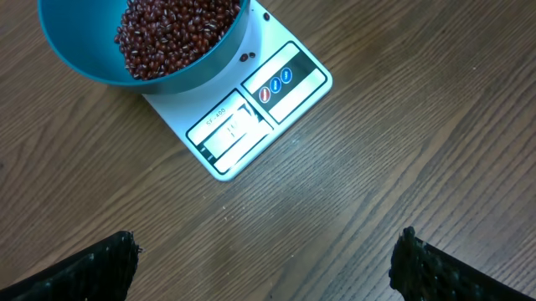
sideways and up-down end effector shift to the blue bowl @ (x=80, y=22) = left 16.3cm / up 7.0cm
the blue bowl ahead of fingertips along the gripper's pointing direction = 18.8cm
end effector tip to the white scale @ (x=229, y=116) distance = 18.6cm
